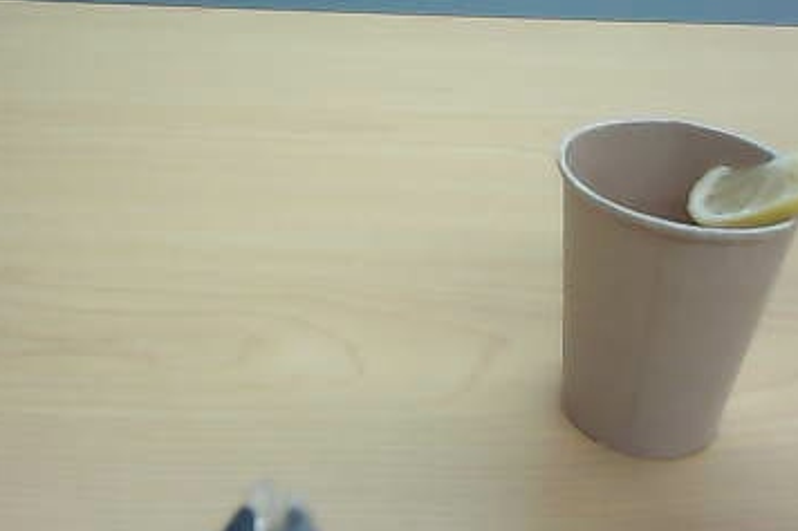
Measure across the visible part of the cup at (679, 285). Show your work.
Actual size ≈ 11.0 cm
Opposite edges: (677, 123), (683, 454)
Size in the image = √((683 - 677)² + (454 - 123)²) = 331 px
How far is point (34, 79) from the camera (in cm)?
60.9
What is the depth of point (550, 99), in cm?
59.9
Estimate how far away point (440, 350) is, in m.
0.383
